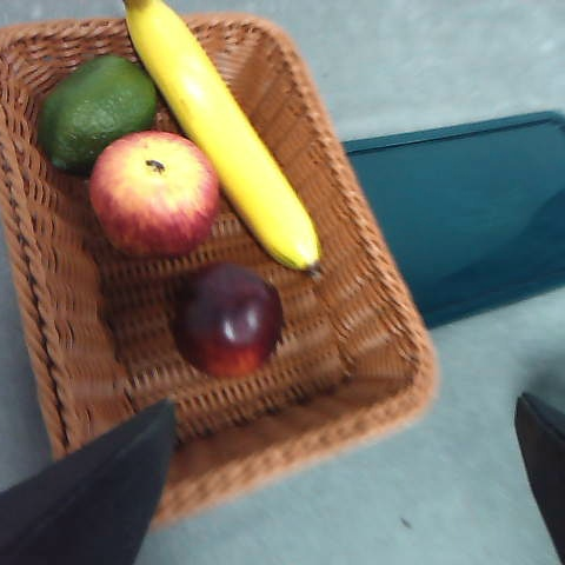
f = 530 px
Prompt: how far left or right do the fingers have to go to be in line with the yellow banana at (210, 114)
Answer in centimeters. Don't use digits.
Response: left: nine centimetres

Prompt: In which direction and by how much should the end effector translate sideways to align with the green fruit at (105, 102)? Answer in centimeters. Don't use digits.
Response: left: fourteen centimetres

Prompt: What forward distance along the gripper's axis separates the fingertips from the green fruit at (105, 102)? Answer in centimeters. Don't use digits.
Response: twenty-three centimetres

Prompt: gap between jaw tips and the wicker basket at (351, 373)? Answer in centimeters. Don't use digits.
Response: twenty-two centimetres

Prompt: Where is the yellow banana at (210, 114) vertically relative to where my hand is pointing, in the wrist camera image? Answer in centimeters. Don't use digits.
Response: up: five centimetres

